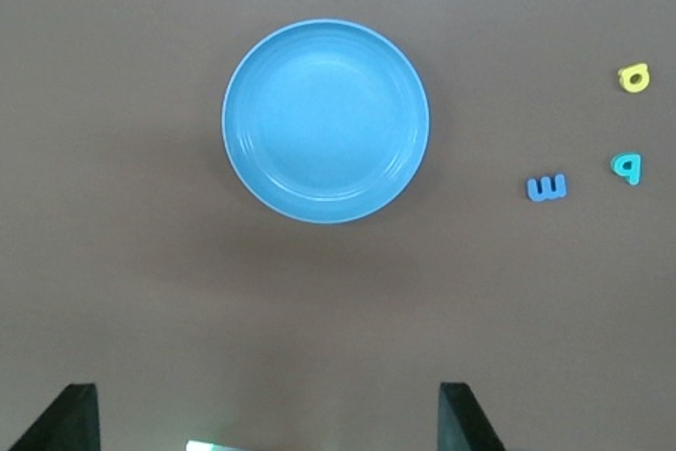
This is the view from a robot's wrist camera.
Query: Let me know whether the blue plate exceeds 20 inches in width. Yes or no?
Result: No.
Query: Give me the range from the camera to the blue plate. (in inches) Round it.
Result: 22 inches.
